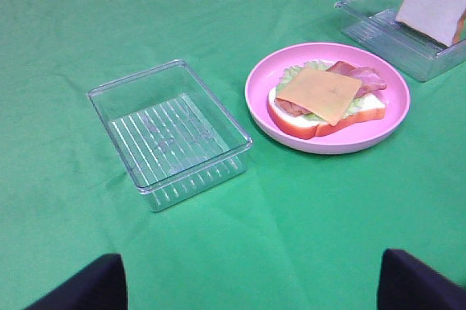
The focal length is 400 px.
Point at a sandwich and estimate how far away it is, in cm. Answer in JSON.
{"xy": [319, 98], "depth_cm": 50.6}
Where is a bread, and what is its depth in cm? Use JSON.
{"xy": [439, 19], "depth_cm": 61.0}
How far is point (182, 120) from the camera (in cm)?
52.7
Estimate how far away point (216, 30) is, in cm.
67.6
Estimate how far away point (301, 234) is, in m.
0.413
